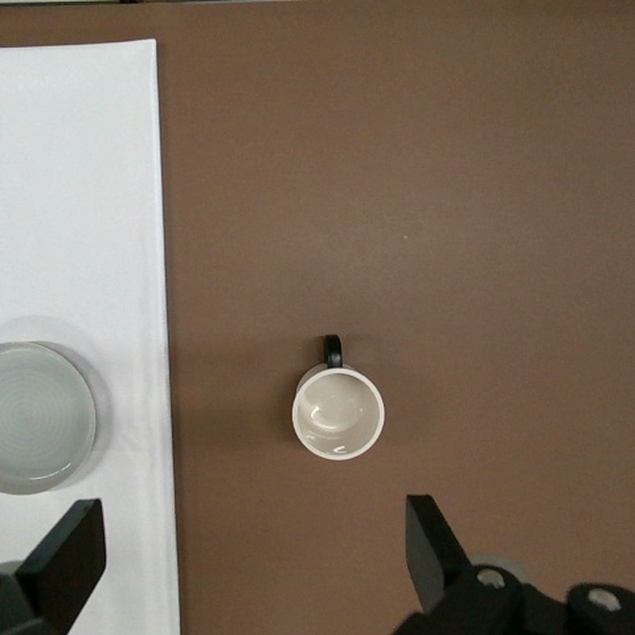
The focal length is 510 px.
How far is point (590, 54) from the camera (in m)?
0.576
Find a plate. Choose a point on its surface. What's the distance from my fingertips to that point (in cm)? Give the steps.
Where the fingertips would meet: at (255, 506), depth ≈ 16.4 cm
Plate: at (19, 417), depth ≈ 61.1 cm
Forward = object depth − fingertip depth = 61.1 − 16.4 = 44.7 cm
Right of the fingertips ≈ -31.3 cm
Down from the fingertips ≈ 5.8 cm
Total distance = √(forward² + right² + down²) = √(44.7² + (-31.3)² + 5.8²) = 54.9 cm
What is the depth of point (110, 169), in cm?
59.5
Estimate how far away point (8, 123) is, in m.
0.595
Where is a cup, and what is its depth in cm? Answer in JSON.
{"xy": [336, 409], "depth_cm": 59.0}
